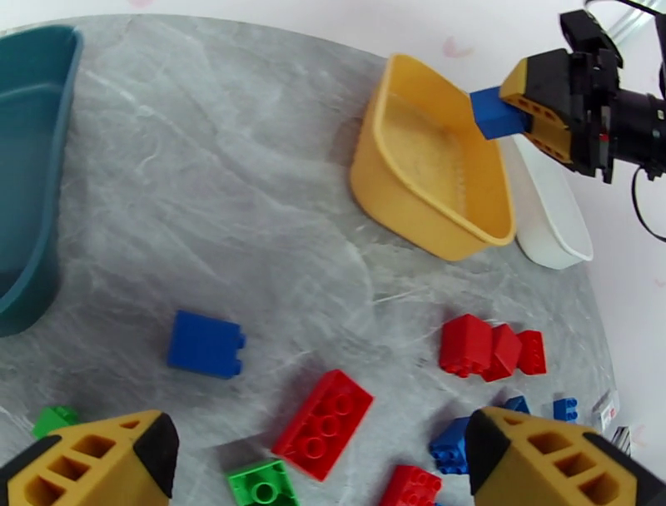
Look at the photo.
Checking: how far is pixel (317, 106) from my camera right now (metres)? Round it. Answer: It's 0.34 m away.
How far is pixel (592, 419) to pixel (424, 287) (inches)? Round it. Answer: Somewhere around 15 in.
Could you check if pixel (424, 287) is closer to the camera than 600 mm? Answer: yep
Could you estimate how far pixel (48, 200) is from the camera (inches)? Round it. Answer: Roughly 5 in.
